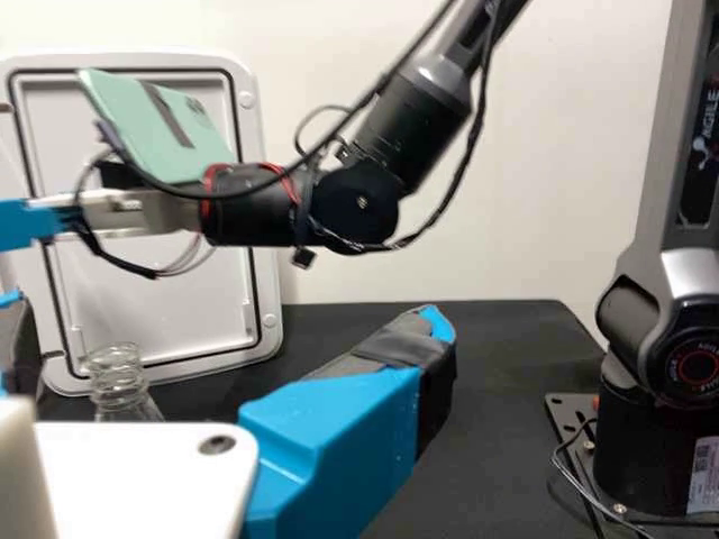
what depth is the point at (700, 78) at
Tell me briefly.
Around 27.7cm.

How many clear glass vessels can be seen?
Just one

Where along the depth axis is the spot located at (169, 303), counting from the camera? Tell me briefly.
The depth is 57.8cm.

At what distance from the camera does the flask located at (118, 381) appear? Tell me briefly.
Roughly 35.8cm from the viewpoint.

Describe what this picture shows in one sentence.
A black robot arm with cables reaches over a dark tabletop, with blue and white gripper parts in the foreground, a clear glass vessel at the left, a white panel leaning behind it, and the base of a robot arm on the right.

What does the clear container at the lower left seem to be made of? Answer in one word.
Glass

